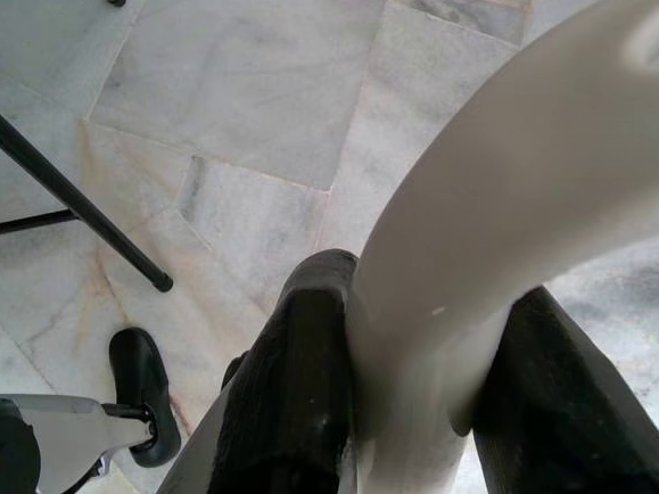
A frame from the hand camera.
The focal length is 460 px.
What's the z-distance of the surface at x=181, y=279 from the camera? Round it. Close to 65 centimeters.
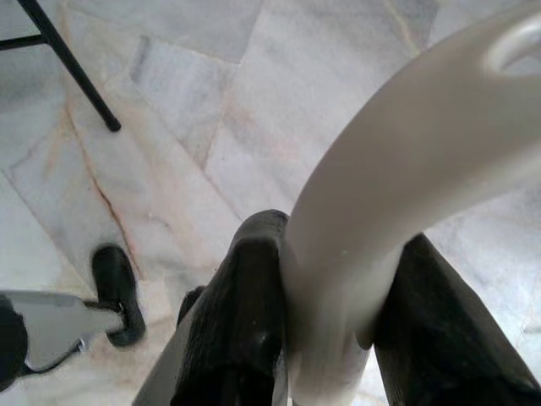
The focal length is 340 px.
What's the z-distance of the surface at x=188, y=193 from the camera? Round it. Close to 64 centimeters.
